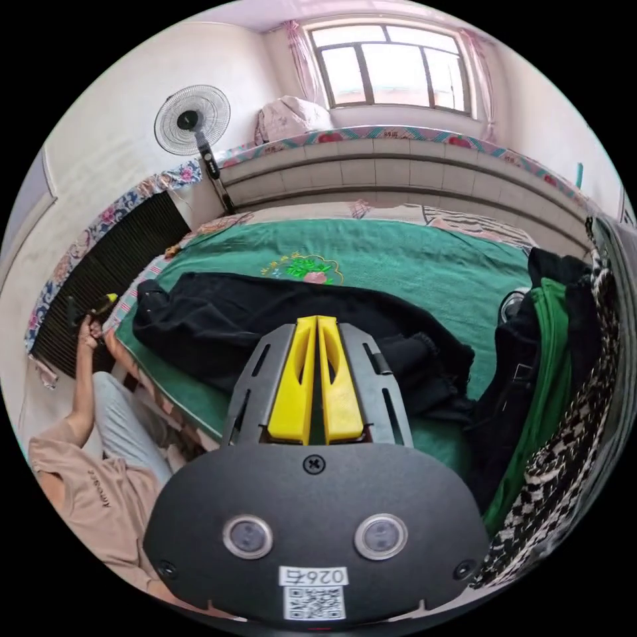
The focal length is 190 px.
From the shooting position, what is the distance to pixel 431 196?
89.37 inches

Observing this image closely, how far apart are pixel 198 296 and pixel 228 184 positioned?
325.5cm

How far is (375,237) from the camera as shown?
127.7 cm

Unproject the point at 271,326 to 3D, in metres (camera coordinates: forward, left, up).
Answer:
(1.000, 0.260, -0.004)

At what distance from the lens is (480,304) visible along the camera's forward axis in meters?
0.82

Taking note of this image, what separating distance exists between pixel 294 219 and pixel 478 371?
1.98 meters

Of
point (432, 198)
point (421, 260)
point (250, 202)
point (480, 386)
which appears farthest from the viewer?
point (250, 202)

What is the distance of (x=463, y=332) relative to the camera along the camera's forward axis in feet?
2.52

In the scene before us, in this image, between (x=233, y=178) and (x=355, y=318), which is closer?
(x=355, y=318)

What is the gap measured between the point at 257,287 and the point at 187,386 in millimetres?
785

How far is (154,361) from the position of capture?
1066 millimetres

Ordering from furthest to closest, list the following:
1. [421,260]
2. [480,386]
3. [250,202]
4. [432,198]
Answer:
1. [250,202]
2. [432,198]
3. [421,260]
4. [480,386]

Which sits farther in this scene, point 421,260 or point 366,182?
point 366,182

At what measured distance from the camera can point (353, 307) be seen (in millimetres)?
970

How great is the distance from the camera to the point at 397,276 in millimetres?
1036

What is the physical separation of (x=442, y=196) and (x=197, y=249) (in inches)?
146.35

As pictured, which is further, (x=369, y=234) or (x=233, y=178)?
(x=233, y=178)

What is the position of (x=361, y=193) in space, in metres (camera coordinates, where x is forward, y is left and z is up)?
(2.639, -0.715, 2.223)

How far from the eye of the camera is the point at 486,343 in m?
0.71

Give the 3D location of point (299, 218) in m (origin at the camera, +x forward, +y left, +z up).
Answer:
(1.775, 0.201, 1.127)

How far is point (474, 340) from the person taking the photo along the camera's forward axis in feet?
2.41

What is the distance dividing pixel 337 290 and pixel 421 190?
2.76m

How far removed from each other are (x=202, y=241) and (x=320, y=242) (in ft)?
5.59
